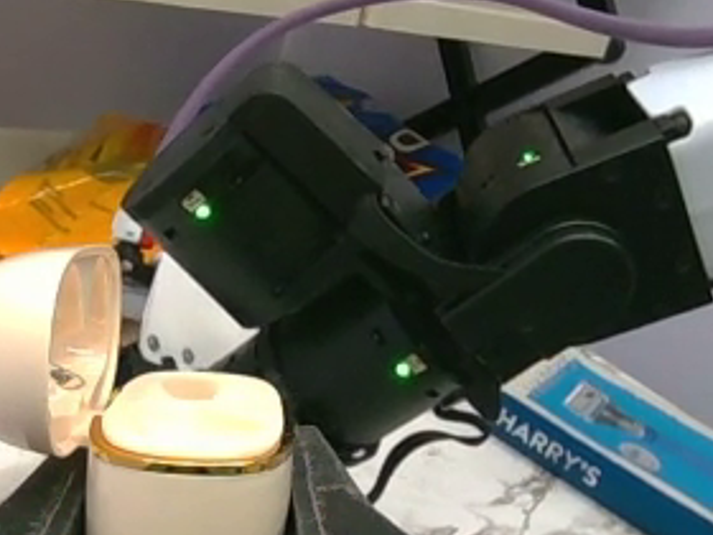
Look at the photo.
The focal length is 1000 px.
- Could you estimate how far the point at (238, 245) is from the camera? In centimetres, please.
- ~30.8 centimeters
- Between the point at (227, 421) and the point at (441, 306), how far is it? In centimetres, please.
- ~19.1 centimeters
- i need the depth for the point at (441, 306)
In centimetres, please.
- ~30.7 centimeters
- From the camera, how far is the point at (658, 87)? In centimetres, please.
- ~31.6 centimeters
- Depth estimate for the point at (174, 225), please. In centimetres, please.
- ~30.4 centimeters
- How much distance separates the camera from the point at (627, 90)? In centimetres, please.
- ~32.3 centimeters
